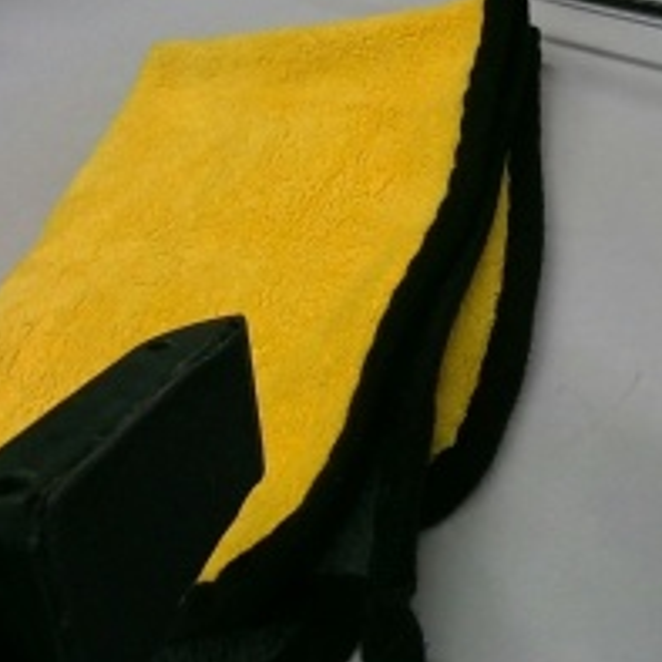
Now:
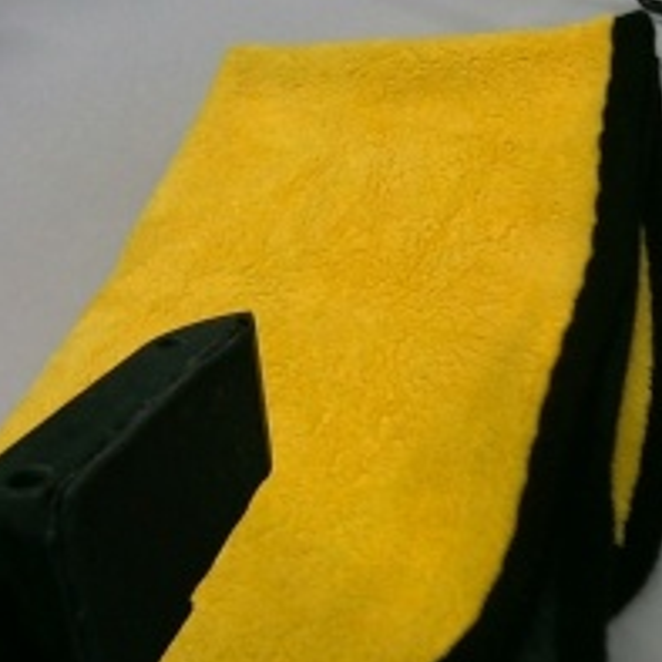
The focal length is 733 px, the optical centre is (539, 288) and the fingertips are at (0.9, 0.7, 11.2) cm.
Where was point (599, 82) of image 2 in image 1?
[472, 48]
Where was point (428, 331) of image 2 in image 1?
[301, 273]
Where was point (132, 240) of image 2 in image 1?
[52, 216]
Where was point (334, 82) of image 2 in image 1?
[244, 69]
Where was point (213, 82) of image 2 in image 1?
[137, 76]
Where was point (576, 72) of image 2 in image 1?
[455, 43]
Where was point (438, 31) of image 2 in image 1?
[338, 17]
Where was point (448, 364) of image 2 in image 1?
[314, 300]
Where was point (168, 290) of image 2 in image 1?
[80, 256]
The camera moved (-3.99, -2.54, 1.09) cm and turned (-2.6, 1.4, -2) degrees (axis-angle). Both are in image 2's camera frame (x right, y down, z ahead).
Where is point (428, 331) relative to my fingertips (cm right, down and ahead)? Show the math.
Match in image 1: (301, 273)
Lens distortion: small
With the camera's turn undone = (301, 273) rotated by (2.6, -1.4, 2) degrees = (282, 231)
Shift in x = 282 - 428 = -146 px
Pixels from centre = 282 - 539 = -257 px
Depth = (focal length × move right - pixels from centre × move ahead) / shift = (733 × (-3.99) - (-257) × 1.09) / (-146) = (-2924.67 - (-280.13)) / (-146) = -2644.54 / (-146) = 18.1 cm
Right of the camera = (x - centre x) × depth / focal length = (428 - 539) × 18.1 / 733 = -2.7 cm
Down from the camera = (y - centre y) × depth / focal length = (331 - 288) × 18.1 / 733 = 1.1 cm
Offset = (right, down, depth) - fingertips = (-2.7, 1.1, 18.1) - (0.9, 0.7, 11.2) = (-3.6, 0.4, 6.9) cm
Between the fingers? no
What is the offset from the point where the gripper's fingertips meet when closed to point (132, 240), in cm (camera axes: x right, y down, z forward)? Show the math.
Match in image 1: (52, 216)
Lens distortion: small
With the camera's turn undone = (52, 216) rotated by (2.6, -1.4, 2) degrees = (26, 163)
Shift in x = 26 - 132 = -106 px
Pixels from centre = 26 - 539 = -513 px
Depth = (focal length × move right - pixels from centre × move ahead) / shift = (733 × (-3.99) - (-513) × 1.09) / (-106) = (-2924.67 - (-559.17)) / (-106) = -2365.5 / (-106) = 22.3 cm
Right of the camera = (x - centre x) × depth / focal length = (132 - 539) × 22.3 / 733 = -12.4 cm
Down from the camera = (y - centre y) × depth / focal length = (240 - 288) × 22.3 / 733 = -1.5 cm
Offset = (right, down, depth) - fingertips = (-12.4, -1.5, 22.3) - (0.9, 0.7, 11.2) = (-13.3, -2.2, 11.1) cm
Between the fingers? no
